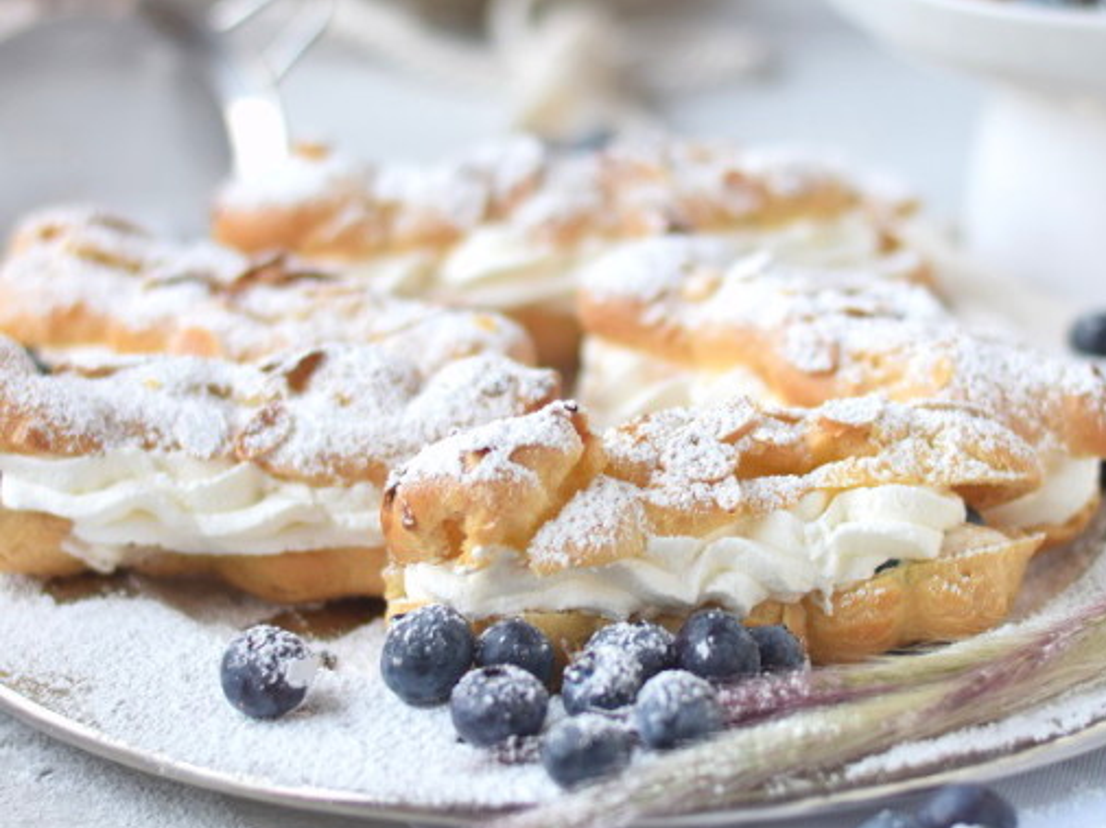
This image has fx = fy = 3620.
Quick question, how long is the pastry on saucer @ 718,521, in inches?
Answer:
close to 4.0 in
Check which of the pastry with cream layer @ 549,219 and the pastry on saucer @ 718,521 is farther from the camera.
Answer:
The pastry with cream layer is further.
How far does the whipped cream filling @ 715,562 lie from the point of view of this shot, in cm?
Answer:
Around 56.6 cm.
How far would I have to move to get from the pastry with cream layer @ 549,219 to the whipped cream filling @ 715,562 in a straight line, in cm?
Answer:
Estimated: 13.2 cm.
